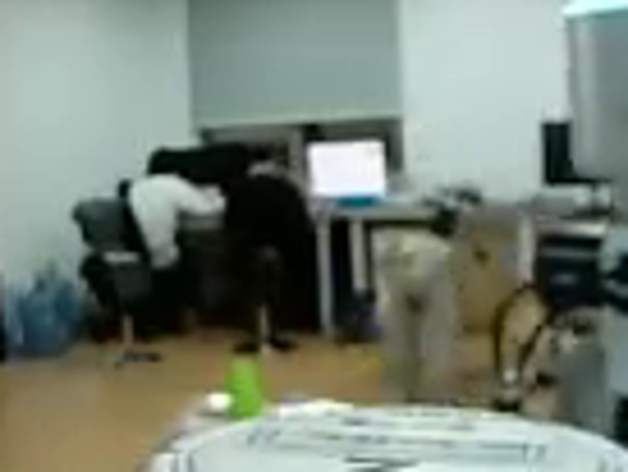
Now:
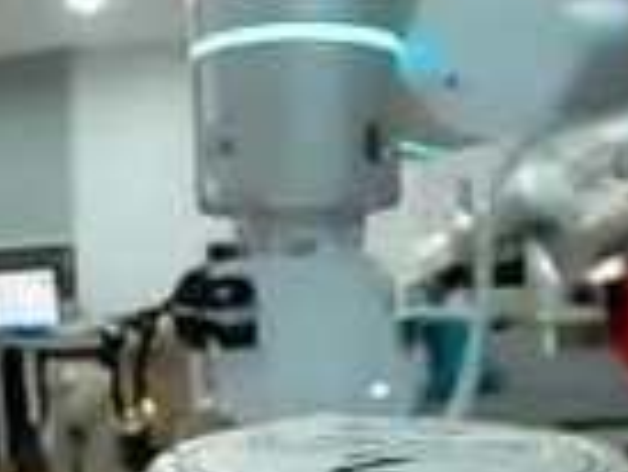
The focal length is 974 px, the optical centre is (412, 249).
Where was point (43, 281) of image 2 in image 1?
[371, 152]
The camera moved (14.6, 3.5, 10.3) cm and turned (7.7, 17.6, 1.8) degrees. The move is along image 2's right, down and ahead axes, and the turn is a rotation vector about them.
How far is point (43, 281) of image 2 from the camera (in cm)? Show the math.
Match in image 1: (371, 152)
Lens distortion: too large to triangulate
Estimated depth ≈ 487.6 cm
